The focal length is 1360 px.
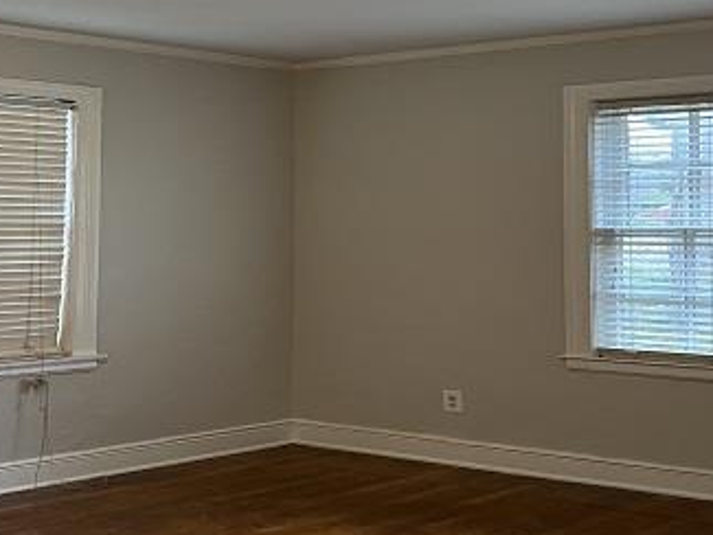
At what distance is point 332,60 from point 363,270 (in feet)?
3.83

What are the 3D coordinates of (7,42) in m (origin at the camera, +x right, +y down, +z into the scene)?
(-1.62, -1.04, 6.20)

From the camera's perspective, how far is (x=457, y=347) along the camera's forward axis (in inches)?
277

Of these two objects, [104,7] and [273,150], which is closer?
[104,7]

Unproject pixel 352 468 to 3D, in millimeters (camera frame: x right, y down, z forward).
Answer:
(-24, 1016, 6952)

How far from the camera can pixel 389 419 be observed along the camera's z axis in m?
7.31

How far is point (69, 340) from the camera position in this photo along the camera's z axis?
6528 mm

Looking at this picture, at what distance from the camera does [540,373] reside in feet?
22.1

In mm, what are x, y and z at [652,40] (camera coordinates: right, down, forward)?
(1374, -1055, 6286)

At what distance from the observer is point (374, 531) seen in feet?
18.3

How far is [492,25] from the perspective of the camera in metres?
6.24

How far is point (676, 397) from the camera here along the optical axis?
20.6 ft

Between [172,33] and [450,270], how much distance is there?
188 cm

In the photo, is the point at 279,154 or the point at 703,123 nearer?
the point at 703,123

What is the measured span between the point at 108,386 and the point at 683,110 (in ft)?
10.0

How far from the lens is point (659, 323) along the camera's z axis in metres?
6.36

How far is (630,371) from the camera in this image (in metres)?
6.42

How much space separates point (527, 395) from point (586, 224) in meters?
0.91

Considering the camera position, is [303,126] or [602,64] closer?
[602,64]

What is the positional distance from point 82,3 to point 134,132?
1.25m

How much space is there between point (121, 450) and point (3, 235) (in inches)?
49.8
